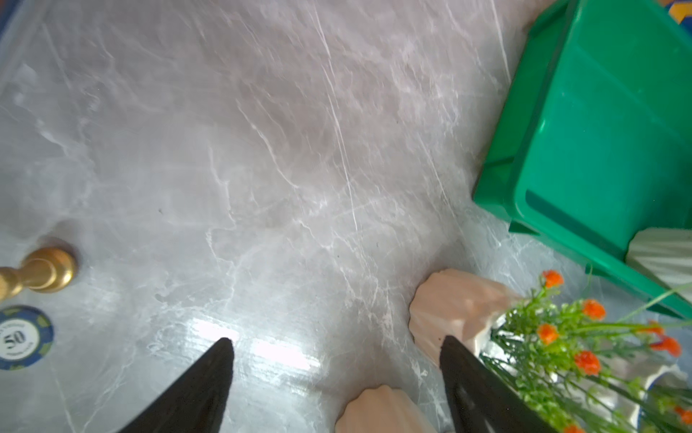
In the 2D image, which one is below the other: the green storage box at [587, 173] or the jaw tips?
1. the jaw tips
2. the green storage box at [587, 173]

1

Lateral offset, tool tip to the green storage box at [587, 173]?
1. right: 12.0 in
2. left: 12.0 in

1

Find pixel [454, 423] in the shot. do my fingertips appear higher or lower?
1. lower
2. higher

2

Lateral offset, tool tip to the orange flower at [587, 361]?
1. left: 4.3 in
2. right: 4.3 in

2

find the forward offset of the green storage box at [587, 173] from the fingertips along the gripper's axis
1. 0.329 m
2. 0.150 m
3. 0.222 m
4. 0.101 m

3

